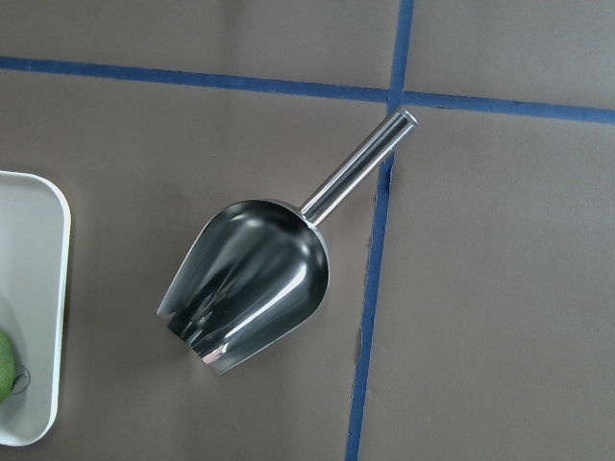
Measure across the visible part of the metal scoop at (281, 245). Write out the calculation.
Physical size ≈ 23.6 cm
Edge pixels: (185, 342), (412, 115)
Size in the image = √((412 - 185)² + (342 - 115)²) = 321 px
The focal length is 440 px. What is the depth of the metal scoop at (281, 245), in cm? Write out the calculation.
Distance = focal length · physical size / size in the image = 440 · 23.6 / 321 = 32.3 cm
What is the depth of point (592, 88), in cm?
32.2
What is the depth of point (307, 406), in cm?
35.6
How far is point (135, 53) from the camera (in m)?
0.345
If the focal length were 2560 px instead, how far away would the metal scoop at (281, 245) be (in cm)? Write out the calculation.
Distance = focal length · physical size / size in the image = 2560 · 23.6 / 321 = 188.2 cm
